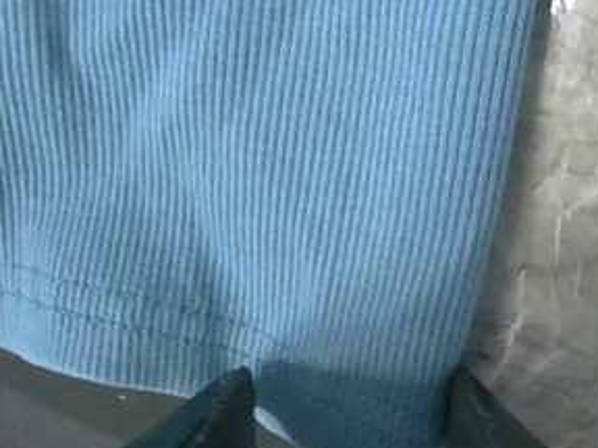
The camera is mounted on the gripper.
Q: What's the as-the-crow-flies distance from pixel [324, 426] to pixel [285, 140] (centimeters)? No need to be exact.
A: Around 5 cm
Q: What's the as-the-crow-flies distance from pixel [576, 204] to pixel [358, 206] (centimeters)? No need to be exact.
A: Around 3 cm
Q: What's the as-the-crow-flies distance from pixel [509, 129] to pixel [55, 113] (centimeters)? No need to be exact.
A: Around 8 cm
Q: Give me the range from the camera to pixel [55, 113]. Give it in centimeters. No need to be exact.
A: Around 15 cm
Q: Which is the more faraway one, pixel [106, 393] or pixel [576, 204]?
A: Pixel [106, 393]
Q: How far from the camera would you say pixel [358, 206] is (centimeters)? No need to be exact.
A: Around 13 cm
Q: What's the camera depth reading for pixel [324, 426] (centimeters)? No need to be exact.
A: Around 15 cm
